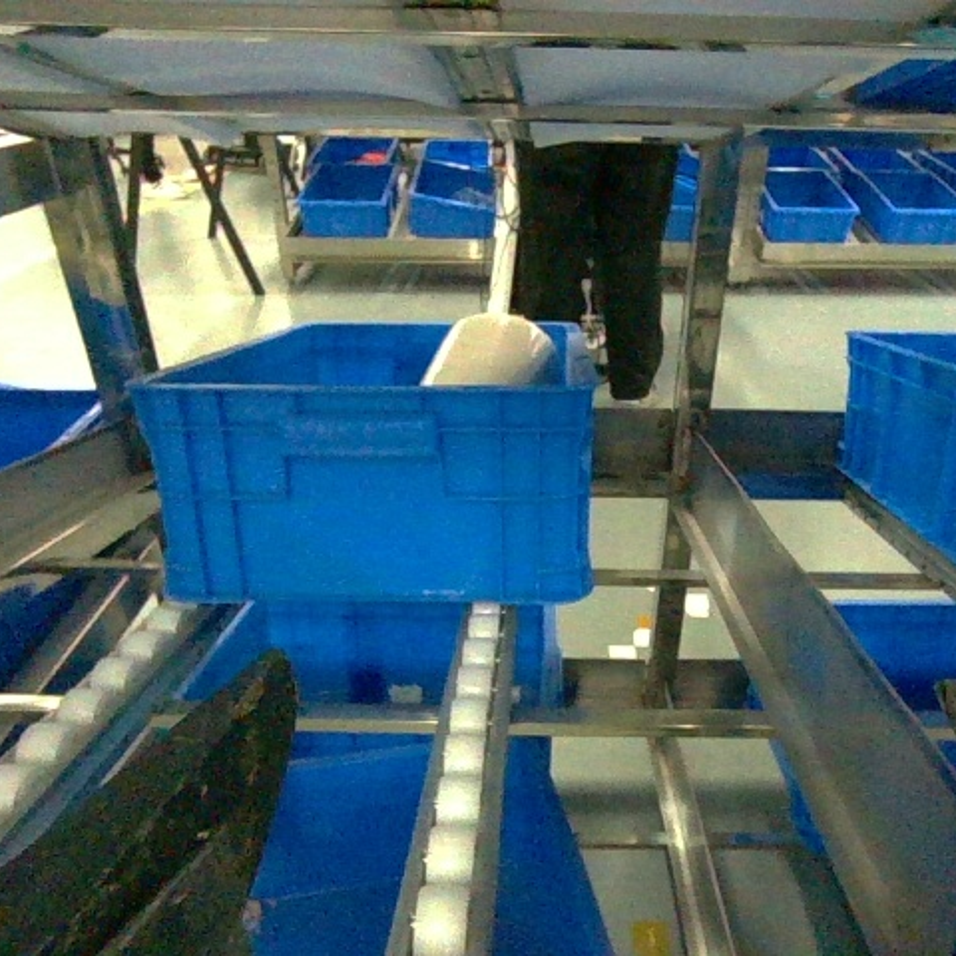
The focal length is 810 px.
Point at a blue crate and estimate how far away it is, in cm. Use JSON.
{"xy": [321, 478], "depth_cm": 55.2}
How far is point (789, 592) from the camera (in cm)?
55.9
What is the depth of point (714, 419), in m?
0.988
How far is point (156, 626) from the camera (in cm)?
57.8
